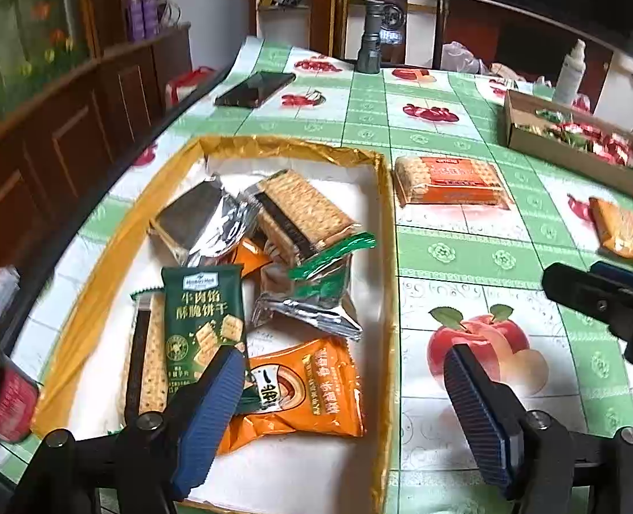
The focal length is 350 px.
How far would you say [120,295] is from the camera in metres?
0.22

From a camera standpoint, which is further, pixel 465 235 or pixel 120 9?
pixel 120 9

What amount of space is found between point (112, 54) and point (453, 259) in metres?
1.45

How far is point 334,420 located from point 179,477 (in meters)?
0.11

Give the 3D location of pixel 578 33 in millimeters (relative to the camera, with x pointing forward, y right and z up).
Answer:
(1123, 1287, 1143)

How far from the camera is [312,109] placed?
0.47 meters

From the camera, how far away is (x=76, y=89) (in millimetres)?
917

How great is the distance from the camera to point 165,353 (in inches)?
7.42

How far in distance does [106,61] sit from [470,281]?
4.720 feet

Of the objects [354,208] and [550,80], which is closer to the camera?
[354,208]

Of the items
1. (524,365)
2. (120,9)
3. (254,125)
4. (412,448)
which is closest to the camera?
(412,448)

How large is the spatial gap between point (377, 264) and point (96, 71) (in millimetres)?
1359

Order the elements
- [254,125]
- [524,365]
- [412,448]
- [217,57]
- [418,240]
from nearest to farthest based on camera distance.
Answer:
[412,448] < [524,365] < [418,240] < [254,125] < [217,57]

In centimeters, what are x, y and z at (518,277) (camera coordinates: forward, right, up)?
(25.6, 16.7, -1.7)

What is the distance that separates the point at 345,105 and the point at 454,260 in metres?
0.32

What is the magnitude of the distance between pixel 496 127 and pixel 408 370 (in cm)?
43.5

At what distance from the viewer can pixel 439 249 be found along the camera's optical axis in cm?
27.8

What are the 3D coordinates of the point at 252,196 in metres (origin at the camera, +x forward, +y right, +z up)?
(0.255, -0.048, 0.044)

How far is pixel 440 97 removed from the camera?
1.767 feet

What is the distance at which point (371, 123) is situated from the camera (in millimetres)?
442

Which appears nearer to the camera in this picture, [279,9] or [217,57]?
[279,9]

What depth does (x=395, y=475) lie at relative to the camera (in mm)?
160

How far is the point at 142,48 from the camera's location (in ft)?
3.73
